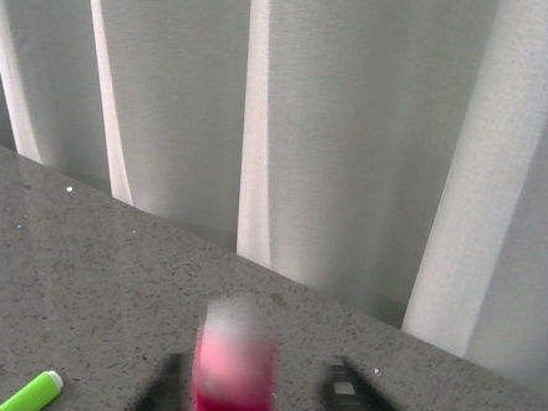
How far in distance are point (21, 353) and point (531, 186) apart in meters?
0.314

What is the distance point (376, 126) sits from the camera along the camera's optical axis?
362 millimetres

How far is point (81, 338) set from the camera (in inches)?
13.75

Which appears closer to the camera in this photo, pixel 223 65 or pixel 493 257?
pixel 493 257

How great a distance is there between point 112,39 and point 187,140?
9.8 centimetres

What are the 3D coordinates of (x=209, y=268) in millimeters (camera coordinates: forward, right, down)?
(428, -52, 50)

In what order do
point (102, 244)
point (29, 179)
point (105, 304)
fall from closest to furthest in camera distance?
point (105, 304), point (102, 244), point (29, 179)

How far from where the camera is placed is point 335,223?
399mm

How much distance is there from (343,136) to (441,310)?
128mm

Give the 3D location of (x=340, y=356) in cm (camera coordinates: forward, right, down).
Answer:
(34.8, 4.2, 9.7)

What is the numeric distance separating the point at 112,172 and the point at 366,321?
269 millimetres

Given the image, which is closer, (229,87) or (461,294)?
(461,294)

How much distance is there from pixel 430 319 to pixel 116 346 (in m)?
0.209

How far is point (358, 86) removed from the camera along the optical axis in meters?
0.347

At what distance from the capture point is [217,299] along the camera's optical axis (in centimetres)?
39.3

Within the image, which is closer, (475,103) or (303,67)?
(475,103)

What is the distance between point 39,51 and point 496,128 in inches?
16.40

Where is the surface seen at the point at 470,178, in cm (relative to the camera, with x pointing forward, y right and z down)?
(31.4, 10.5, -1.4)

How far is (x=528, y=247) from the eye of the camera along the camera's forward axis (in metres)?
0.312

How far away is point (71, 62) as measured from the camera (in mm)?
497

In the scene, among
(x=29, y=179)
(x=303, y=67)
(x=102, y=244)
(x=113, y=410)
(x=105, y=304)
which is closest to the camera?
(x=113, y=410)

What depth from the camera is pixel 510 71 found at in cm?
27.8

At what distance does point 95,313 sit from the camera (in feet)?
1.222
